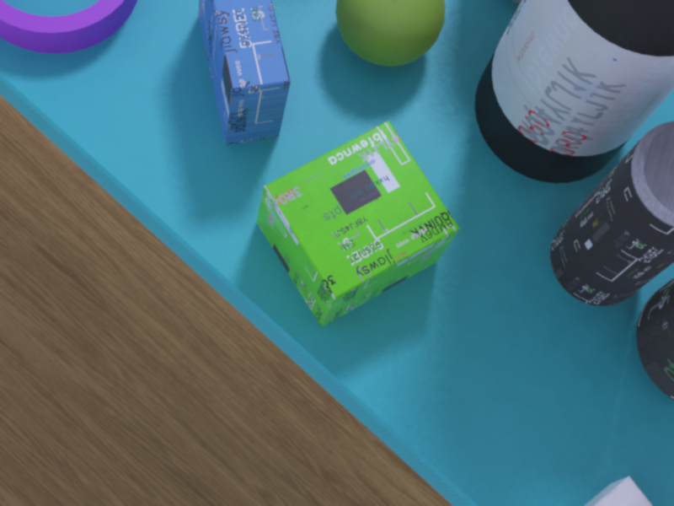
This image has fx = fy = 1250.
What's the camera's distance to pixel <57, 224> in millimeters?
1577 mm.
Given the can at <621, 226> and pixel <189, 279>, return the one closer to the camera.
That's the can at <621, 226>.
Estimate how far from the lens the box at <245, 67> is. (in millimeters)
The depth is 615 mm.
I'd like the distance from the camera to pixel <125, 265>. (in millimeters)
It's roughly 1573 mm from the lens.
